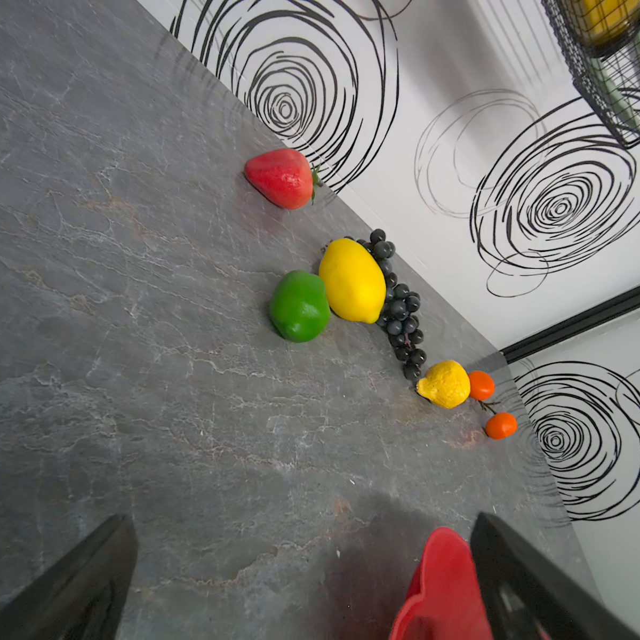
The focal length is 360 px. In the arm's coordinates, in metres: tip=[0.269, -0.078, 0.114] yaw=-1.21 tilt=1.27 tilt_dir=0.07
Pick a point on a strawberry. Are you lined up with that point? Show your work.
Strawberry: pixel (278, 172)
Where the gripper would land if lowered straight down: (127, 579)
Error right in the picture ≈ 0.041 m
Error up in the picture ≈ 0.331 m
Picture right, in the arm's axes = (cos(yaw), sin(yaw)) = (cos(-1.21), sin(-1.21)) = (0.353, -0.936)
Picture up, in the arm's axes = (-sin(yaw), cos(yaw)) = (0.936, 0.353)
Move = error right * picture right + error up * picture up = 0.041 * (0.353, -0.936) + 0.331 * (0.936, 0.353) = (0.324, 0.078) m
Target = tip + move = (0.269, -0.078) + (0.324, 0.078) = (0.593, 0.000) m
Distance to move = sqrt(0.324^2 + 0.078^2) = 0.333 m
Lined up (within 0.02 m)? 0.333 >= 0.02, so no
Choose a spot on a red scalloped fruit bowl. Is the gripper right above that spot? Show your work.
Red scalloped fruit bowl: pixel (442, 612)
Where the gripper would land if lowered straight down: (127, 579)
Error right in the picture ≈ 0.235 m
Error up in the picture ≈ -0.005 m
Picture right, in the arm's axes = (cos(yaw), sin(yaw)) = (cos(-1.21), sin(-1.21)) = (0.353, -0.936)
Picture up, in the arm's axes = (-sin(yaw), cos(yaw)) = (0.936, 0.353)
Move = error right * picture right + error up * picture up = 0.235 * (0.353, -0.936) + (-0.005) * (0.936, 0.353) = (0.078, -0.222) m
Target = tip + move = (0.269, -0.078) + (0.078, -0.222) = (0.347, -0.300) m
Distance to move = sqrt(0.078^2 + (-0.222)^2) = 0.235 m
Lined up (within 0.02 m)? 0.235 >= 0.02, so no
